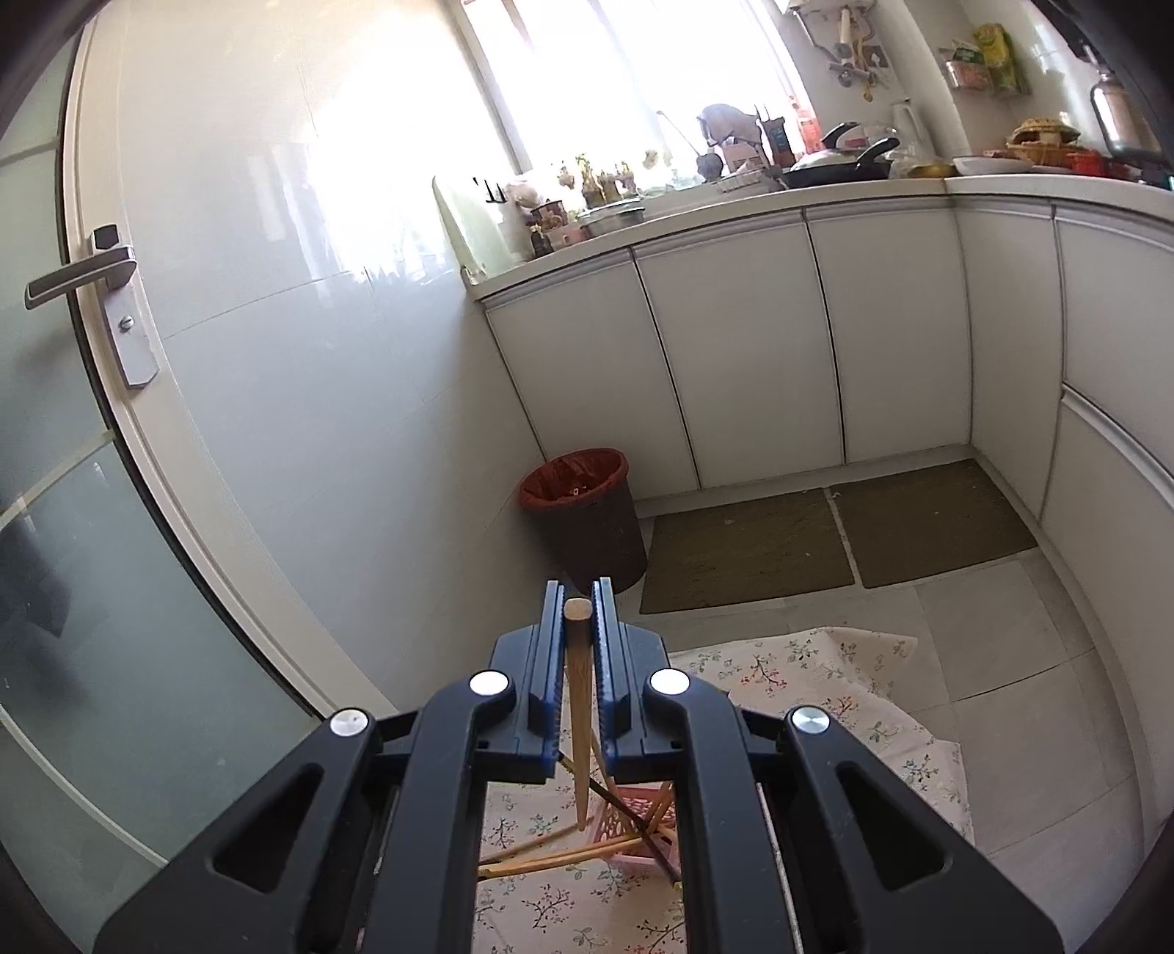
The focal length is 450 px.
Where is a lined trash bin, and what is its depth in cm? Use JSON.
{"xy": [605, 541], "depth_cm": 102.6}
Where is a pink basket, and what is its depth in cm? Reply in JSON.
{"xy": [637, 859], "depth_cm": 26.3}
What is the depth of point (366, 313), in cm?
70.6
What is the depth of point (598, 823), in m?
0.304
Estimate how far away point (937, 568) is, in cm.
74.4
